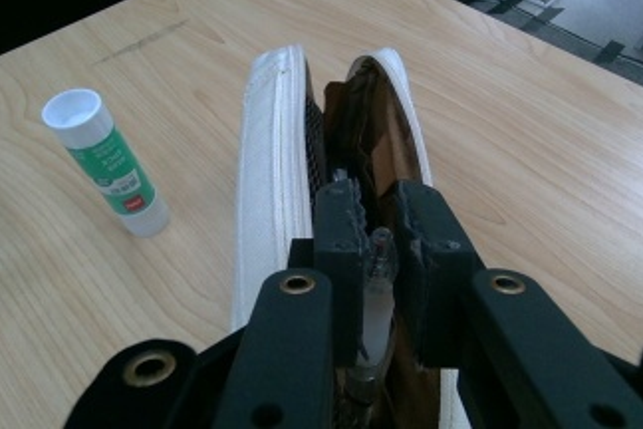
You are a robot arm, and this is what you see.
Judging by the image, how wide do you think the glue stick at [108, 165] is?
23 mm

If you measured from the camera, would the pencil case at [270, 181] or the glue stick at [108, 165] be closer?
the pencil case

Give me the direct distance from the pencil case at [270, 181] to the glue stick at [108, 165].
109 mm

